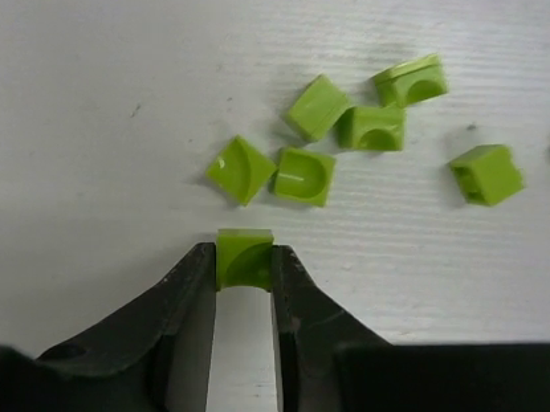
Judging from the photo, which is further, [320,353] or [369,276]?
[369,276]

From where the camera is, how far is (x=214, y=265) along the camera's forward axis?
0.483 ft

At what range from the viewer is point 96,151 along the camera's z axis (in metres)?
0.161

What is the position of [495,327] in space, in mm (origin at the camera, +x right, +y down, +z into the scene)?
(77, 43, 181)

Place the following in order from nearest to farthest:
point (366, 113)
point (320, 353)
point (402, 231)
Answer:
point (320, 353), point (366, 113), point (402, 231)

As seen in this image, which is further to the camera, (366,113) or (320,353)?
(366,113)

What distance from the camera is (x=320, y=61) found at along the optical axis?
0.166 meters

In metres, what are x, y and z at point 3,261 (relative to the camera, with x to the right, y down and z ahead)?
(-0.085, 0.017, 0.161)

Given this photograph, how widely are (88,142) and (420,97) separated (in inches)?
4.14

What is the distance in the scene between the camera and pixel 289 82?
16.6cm

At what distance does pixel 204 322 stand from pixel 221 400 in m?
0.055

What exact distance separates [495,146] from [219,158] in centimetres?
8.6

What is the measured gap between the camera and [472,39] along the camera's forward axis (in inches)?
6.74

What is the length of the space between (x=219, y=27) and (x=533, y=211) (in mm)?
123

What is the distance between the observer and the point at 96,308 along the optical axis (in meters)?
0.166

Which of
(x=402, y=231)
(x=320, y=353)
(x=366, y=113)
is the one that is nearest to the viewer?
(x=320, y=353)

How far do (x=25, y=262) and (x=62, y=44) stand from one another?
0.226ft

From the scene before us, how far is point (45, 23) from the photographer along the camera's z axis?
15.6 cm

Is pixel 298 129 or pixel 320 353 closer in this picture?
pixel 320 353

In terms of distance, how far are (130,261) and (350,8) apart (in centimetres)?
10.8

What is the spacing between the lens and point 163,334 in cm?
8.4

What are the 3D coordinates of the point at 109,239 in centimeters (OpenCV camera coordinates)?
(-5.3, 1.0, 16.4)

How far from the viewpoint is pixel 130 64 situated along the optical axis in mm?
160
